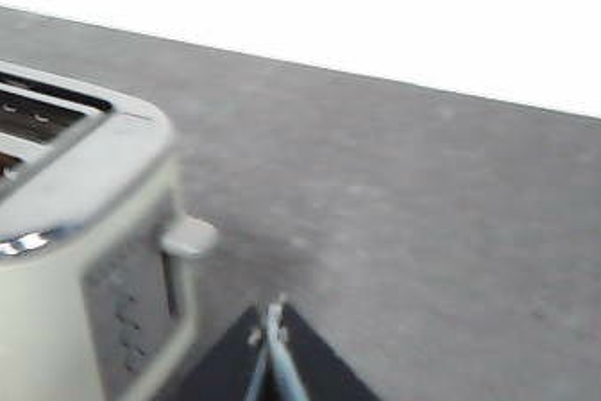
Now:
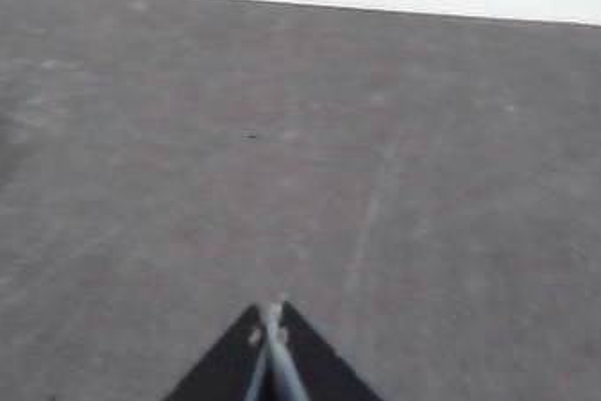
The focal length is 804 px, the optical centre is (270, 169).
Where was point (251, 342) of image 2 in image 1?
on the gripper
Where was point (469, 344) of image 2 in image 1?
out of view
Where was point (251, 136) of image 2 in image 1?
[535, 316]
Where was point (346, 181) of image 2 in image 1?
out of view
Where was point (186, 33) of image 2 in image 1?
[488, 157]
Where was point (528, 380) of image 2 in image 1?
out of view
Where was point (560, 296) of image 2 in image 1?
out of view
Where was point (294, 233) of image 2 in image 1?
out of view
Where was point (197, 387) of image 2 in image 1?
on the gripper
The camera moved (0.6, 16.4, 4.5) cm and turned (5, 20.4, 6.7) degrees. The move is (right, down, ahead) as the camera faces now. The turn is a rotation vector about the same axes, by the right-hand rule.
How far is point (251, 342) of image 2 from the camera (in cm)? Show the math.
Same point in image 1: it moves with the camera, so can't triangulate
Estimated depth ≈ 11.1 cm
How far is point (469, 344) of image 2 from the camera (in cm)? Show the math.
Same point in image 1: out of view, so can't triangulate
Estimated depth ≈ 37.1 cm
